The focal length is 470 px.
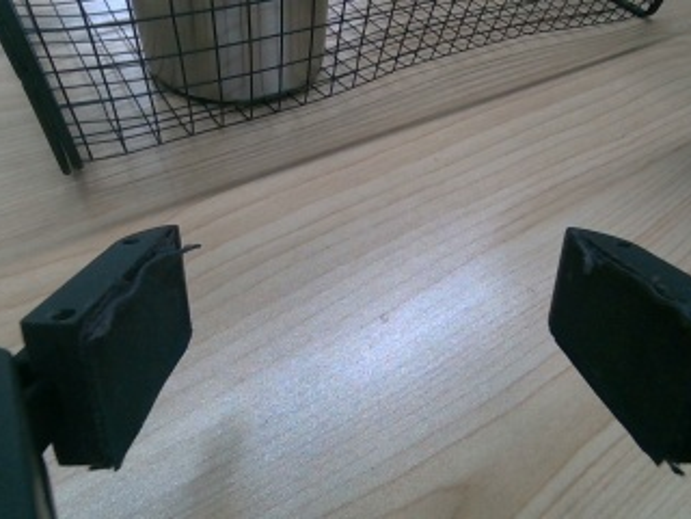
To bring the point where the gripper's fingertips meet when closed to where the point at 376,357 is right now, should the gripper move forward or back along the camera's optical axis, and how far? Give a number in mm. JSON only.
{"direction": "forward", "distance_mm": 38}

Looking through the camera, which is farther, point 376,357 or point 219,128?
point 219,128

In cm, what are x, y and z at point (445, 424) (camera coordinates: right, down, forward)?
(3.0, 4.9, 13.9)

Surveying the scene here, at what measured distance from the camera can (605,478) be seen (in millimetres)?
134

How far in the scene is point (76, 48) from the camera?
22.6 cm

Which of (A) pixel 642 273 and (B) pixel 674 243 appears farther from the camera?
(B) pixel 674 243

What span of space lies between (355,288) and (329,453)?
5.6 centimetres

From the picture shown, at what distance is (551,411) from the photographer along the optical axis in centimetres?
14.4

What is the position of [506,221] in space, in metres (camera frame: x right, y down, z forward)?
(0.065, -0.015, 0.190)

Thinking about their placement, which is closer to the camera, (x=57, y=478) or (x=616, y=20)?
(x=57, y=478)

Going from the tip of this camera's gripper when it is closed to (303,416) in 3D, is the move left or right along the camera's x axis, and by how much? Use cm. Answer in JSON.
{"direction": "left", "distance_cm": 2.1}

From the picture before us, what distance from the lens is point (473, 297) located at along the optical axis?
0.547 feet

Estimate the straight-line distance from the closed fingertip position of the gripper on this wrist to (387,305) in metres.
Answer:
0.05

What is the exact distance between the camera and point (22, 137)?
0.19 metres

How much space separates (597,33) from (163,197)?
0.937 feet

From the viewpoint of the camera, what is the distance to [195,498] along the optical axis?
0.396 ft

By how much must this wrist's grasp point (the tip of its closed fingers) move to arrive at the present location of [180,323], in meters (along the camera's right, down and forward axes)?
(-0.043, 0.011, -0.015)

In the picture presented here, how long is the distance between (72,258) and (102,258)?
9.2 centimetres

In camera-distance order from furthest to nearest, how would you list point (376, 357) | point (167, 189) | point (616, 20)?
point (616, 20)
point (167, 189)
point (376, 357)

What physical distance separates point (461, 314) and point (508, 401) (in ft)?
0.10

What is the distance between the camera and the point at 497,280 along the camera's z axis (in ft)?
0.56

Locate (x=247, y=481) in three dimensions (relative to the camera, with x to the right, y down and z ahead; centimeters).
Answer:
(-2.6, 5.9, 12.4)

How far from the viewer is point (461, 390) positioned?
0.477 ft

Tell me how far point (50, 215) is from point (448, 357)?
150 millimetres

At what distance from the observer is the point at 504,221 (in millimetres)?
190

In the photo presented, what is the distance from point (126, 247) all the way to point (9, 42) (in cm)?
9.7

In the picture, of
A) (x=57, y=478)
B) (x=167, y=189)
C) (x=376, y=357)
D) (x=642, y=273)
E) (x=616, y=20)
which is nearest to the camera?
(x=642, y=273)
